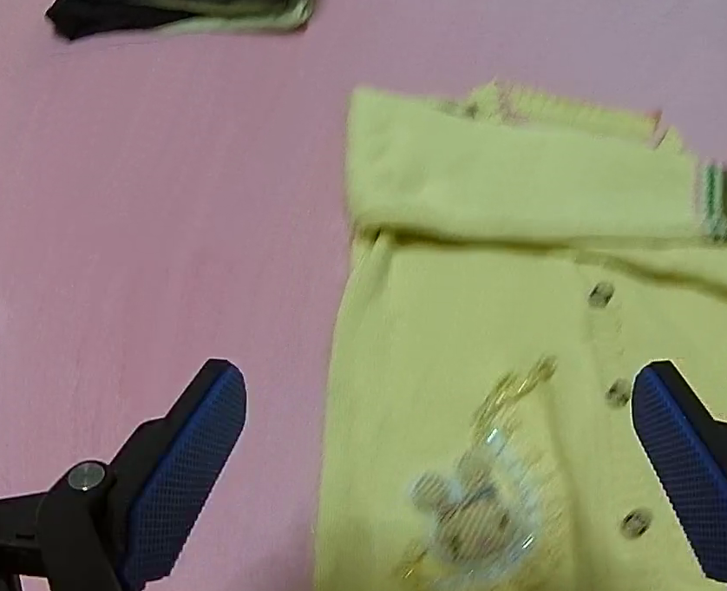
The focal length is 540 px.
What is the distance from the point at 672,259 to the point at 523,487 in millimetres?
185

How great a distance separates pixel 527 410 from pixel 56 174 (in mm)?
357

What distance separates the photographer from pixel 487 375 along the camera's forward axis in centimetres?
27.1

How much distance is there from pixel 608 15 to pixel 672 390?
1.609ft

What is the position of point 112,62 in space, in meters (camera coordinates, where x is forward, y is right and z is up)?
(0.406, -0.231, 0.196)

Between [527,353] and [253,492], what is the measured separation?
159mm

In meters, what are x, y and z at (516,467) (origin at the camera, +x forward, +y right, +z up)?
(0.246, 0.072, -0.086)

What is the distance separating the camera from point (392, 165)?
333 millimetres

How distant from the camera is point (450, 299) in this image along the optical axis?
11.53 inches

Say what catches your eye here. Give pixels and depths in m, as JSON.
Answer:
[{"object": "yellow knit cardigan", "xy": [549, 357], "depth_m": 0.275}, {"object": "pink bed", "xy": [46, 226], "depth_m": 0.326}]

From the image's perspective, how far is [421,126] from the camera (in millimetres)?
351

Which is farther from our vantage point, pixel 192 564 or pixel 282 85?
pixel 282 85

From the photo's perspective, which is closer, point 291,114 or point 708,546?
point 708,546

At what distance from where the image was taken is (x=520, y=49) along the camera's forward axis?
408mm

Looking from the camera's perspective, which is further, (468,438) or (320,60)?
(320,60)

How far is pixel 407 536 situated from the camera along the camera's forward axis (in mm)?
234

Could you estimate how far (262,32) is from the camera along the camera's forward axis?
42.0cm

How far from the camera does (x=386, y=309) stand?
287mm
